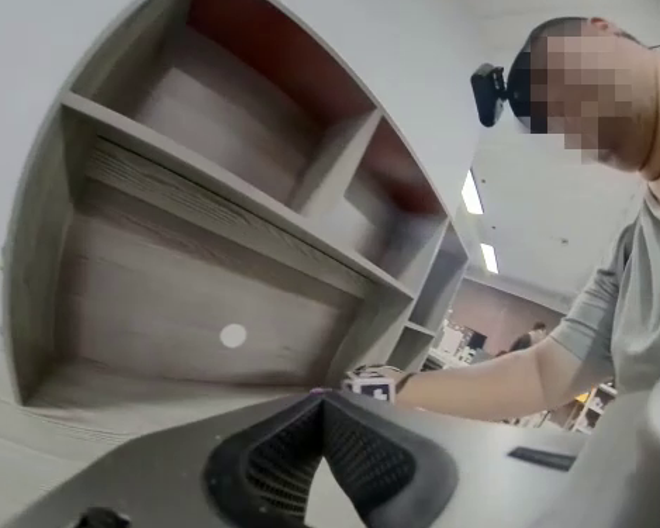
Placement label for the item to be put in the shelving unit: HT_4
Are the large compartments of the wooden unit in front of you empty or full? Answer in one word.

Empty

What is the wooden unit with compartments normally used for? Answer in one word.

Storage

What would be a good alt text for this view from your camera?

A tilted close-up of a wooden shelving unit above a gripper's dark jaws, with a person in a grey shirt reaching in from the right.

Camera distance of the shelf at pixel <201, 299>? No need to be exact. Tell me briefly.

The depth is 31 cm.

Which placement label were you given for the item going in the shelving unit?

The placement label is HT_4.

